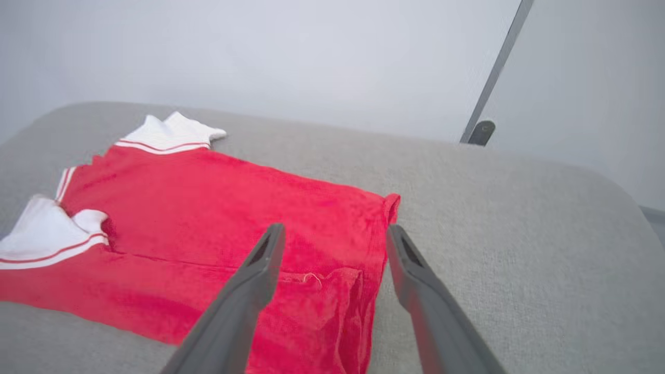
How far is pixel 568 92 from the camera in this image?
0.496m

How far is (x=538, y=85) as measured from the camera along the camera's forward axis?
50.3 cm

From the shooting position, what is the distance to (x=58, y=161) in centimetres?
38.0

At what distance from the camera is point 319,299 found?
0.744 feet

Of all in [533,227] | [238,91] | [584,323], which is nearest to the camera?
[584,323]

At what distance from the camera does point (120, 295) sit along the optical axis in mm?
236

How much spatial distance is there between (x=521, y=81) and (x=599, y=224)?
333 millimetres

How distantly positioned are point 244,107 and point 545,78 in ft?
2.291

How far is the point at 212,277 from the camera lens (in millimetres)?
243

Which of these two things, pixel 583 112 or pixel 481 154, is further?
pixel 583 112

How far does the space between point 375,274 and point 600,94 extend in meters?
0.598

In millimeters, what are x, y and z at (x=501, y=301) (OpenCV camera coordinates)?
(163, 109, 240)

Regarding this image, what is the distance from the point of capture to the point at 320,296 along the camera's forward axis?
228 mm

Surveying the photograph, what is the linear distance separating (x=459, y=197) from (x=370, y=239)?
0.453ft

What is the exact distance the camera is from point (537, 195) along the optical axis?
328mm

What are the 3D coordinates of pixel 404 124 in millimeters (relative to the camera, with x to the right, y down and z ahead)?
(184, -153, 636)

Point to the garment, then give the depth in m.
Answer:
(208, 224), 0.285 m

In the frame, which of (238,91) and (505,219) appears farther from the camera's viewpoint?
(238,91)
